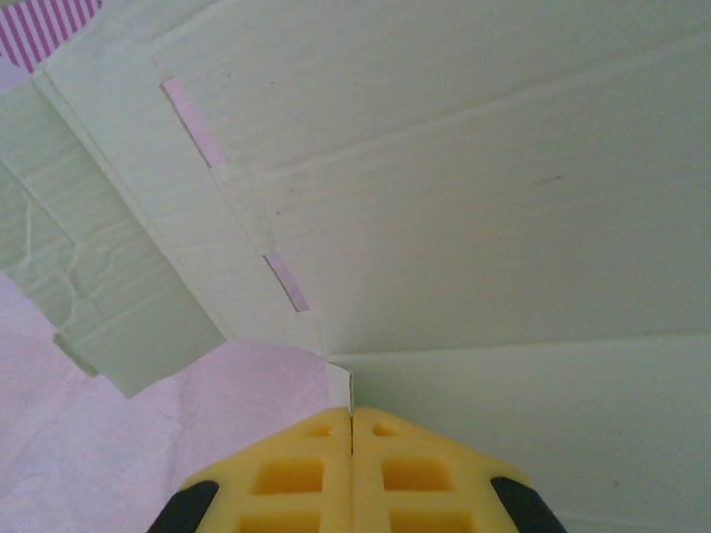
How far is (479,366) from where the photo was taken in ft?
0.389

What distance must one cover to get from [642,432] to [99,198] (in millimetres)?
151

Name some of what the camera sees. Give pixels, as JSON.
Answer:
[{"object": "paper box", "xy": [468, 222]}]

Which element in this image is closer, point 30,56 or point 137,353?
point 137,353

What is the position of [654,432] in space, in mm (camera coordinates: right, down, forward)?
(76, 41, 107)

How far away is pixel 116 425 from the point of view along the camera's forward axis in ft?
0.806

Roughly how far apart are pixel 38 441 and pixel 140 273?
242 millimetres

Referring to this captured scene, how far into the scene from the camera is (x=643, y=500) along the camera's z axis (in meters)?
0.108

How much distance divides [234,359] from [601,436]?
157mm

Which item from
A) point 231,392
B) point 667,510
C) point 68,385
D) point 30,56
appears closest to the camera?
point 667,510

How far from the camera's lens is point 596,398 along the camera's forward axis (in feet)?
0.363

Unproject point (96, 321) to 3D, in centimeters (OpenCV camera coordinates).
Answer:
(-7.0, 1.5, 12.0)

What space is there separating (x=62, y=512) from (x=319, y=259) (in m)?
0.254

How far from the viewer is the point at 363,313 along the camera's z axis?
12.1 centimetres

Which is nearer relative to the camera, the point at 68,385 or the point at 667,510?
the point at 667,510

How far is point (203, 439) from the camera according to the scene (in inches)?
8.23

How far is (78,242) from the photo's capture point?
113mm

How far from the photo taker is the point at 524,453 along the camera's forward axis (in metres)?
0.120
